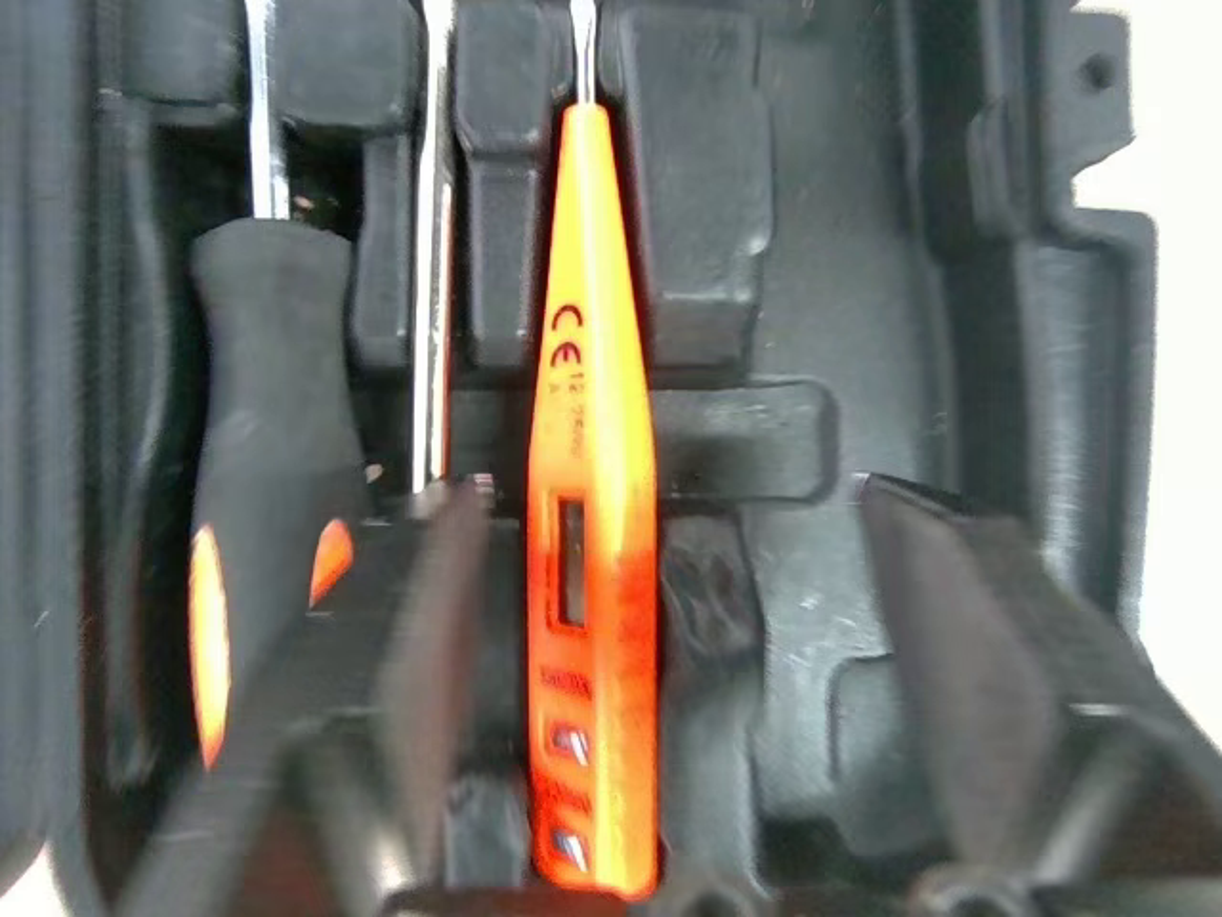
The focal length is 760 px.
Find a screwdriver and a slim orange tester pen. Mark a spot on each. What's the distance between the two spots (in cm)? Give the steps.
Screwdriver: at (268, 478), depth ≈ 9.4 cm
Slim orange tester pen: at (594, 535), depth ≈ 9.6 cm
Difference across the image ≈ 4.1 cm
Depth difference = 9.6 − 9.4 = 0.2 cm
Total distance = √(difference across the image² + depth difference²) = √(4.1² + 0.2²) = 4.1 cm
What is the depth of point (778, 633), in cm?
11.8
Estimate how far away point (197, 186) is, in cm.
9.9
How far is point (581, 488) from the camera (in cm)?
9.7
